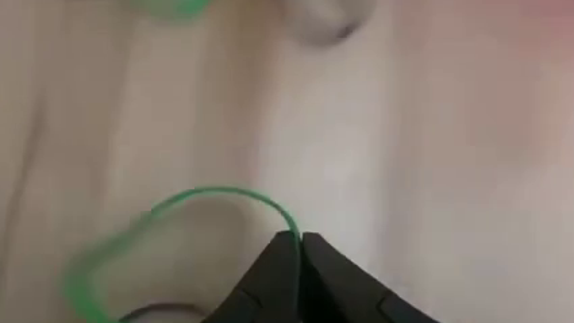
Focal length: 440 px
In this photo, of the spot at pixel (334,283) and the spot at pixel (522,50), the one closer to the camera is the spot at pixel (334,283).
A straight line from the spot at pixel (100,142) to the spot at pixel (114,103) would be 1.3 centimetres long.
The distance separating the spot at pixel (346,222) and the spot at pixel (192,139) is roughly 5.4 centimetres.
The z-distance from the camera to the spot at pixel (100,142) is 13.4 centimetres.
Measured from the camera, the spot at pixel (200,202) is 13.3 centimetres away.
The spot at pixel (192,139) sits 13.7 centimetres from the camera.
